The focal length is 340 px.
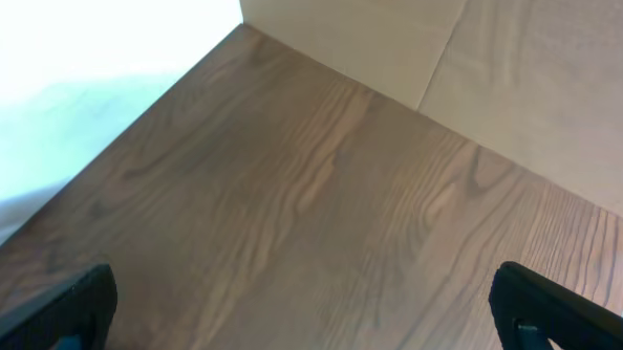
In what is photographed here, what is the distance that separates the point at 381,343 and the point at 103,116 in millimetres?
554

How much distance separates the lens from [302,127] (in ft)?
1.99

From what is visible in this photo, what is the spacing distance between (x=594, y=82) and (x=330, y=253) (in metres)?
0.40

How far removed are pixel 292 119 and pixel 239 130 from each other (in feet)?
0.31

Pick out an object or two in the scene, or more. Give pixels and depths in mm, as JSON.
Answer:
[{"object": "pale wooden panel", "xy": [478, 55], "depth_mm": 457}]

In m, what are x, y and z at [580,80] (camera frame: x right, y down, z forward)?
(0.322, -0.114, 0.406)

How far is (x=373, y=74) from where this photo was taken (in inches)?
23.87

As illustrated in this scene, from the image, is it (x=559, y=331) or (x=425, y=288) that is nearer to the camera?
(x=559, y=331)

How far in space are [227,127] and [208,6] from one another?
0.23 m

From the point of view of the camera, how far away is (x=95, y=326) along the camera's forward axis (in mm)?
89

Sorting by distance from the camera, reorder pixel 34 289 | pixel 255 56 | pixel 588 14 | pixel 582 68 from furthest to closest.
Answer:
pixel 255 56 > pixel 34 289 > pixel 582 68 > pixel 588 14

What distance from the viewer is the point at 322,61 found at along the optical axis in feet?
2.16

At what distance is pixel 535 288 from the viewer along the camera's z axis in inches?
3.19

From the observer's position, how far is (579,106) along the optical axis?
1.419 ft

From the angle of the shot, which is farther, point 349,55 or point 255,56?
point 255,56

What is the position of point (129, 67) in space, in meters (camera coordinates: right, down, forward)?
(-0.296, -0.175, 0.544)

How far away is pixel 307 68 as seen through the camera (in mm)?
659

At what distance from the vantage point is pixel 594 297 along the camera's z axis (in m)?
0.49
